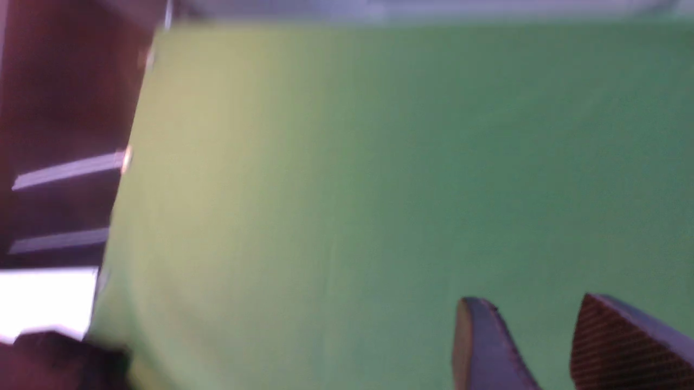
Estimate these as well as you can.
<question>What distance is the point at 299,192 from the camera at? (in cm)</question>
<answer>81.3</answer>
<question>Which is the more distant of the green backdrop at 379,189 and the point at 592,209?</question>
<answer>green backdrop at 379,189</answer>
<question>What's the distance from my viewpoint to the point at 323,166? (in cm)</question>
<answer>80.5</answer>
